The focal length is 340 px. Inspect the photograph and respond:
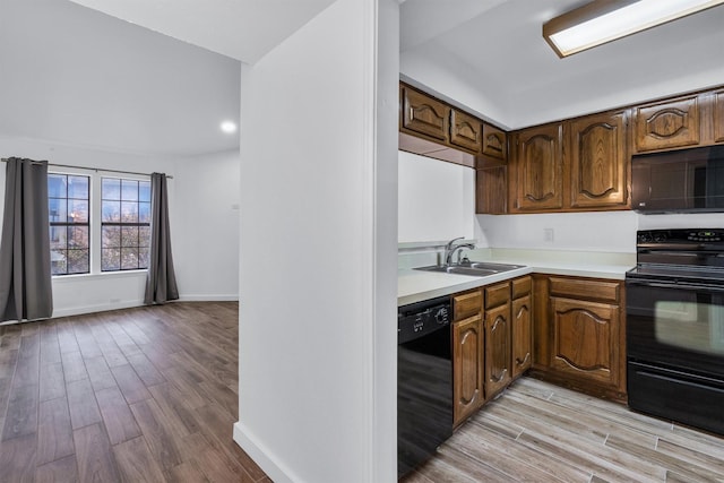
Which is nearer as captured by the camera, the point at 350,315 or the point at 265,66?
the point at 350,315

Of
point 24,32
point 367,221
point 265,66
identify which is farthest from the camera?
point 24,32

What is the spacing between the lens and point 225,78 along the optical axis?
284 centimetres

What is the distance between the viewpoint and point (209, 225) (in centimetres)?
574

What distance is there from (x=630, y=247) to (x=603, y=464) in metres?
1.72

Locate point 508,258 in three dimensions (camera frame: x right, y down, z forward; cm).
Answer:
(142, 16, 331)

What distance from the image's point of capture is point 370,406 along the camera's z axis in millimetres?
1221

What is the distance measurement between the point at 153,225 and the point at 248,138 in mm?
4459

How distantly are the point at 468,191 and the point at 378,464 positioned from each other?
2545 millimetres

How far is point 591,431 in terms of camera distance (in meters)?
2.02

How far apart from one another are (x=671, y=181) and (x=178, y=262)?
6.32m

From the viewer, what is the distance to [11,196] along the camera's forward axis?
4.36 metres

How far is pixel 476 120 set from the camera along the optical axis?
8.58ft

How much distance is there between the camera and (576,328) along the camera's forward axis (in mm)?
2453

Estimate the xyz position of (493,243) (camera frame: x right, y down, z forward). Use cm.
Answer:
(132, 2, 343)

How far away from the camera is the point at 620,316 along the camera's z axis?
2.29 m

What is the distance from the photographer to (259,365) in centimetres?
180

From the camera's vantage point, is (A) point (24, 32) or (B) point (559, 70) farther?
(B) point (559, 70)

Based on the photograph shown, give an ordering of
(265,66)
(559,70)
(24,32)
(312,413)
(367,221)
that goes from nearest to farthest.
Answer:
(367,221), (312,413), (265,66), (24,32), (559,70)

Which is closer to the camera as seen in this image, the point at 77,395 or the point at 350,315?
the point at 350,315

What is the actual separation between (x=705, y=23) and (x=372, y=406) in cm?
295

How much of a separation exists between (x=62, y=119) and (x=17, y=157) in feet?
4.38

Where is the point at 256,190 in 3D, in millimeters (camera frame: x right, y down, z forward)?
(-564, -271, 1824)
